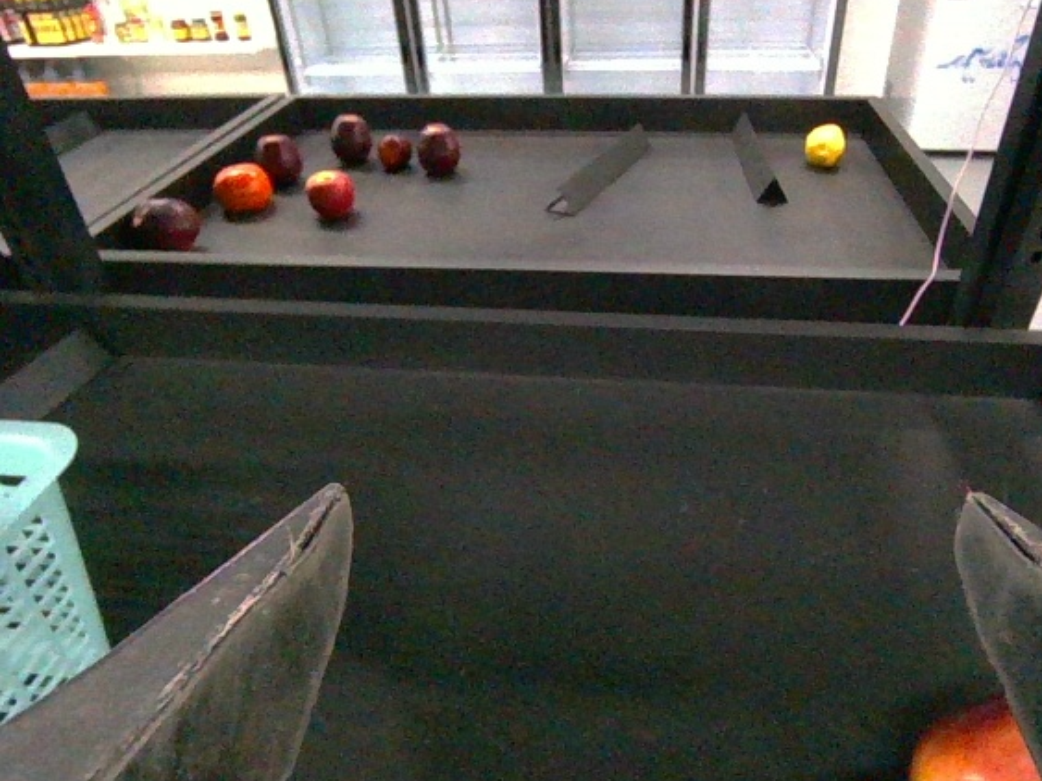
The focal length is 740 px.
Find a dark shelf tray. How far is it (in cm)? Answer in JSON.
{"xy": [656, 541], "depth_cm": 60.2}
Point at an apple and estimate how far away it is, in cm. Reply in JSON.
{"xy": [330, 189], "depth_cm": 107.3}
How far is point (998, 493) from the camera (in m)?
0.642
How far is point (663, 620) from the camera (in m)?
0.542
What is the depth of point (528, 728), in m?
0.478
